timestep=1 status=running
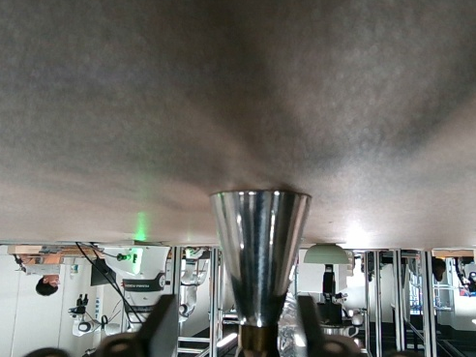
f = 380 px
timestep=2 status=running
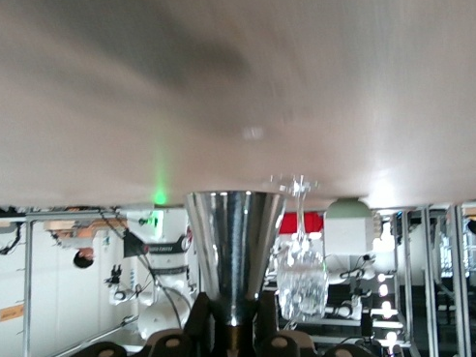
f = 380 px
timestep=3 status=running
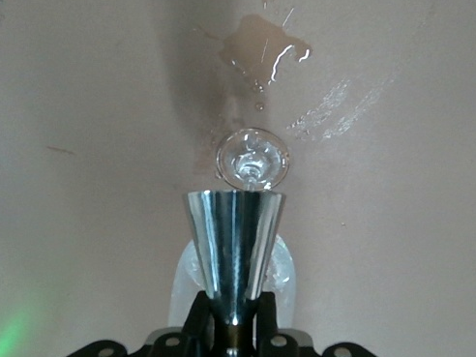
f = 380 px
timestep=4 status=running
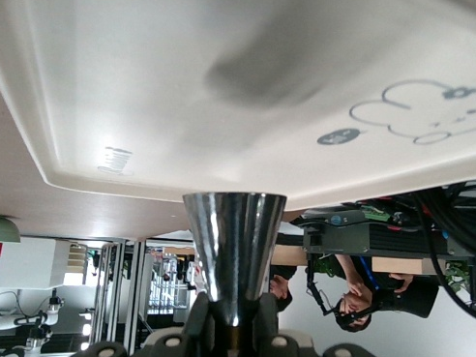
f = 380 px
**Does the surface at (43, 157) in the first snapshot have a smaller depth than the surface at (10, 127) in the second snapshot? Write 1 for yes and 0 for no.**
1

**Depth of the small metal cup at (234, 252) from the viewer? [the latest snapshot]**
133 mm

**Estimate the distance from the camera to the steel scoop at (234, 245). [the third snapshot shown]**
134 mm

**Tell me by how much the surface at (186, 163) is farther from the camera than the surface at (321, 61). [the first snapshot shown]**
50 mm

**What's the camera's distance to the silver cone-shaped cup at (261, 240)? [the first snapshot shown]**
135 mm

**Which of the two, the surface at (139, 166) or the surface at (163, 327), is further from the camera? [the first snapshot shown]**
The surface at (163, 327)

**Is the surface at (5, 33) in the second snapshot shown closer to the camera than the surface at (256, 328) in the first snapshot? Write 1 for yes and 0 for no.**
1

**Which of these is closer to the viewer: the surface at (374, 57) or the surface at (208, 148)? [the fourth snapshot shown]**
The surface at (374, 57)

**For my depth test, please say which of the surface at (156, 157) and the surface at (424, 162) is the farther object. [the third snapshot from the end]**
The surface at (424, 162)

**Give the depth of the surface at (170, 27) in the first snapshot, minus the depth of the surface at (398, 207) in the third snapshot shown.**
-326 mm

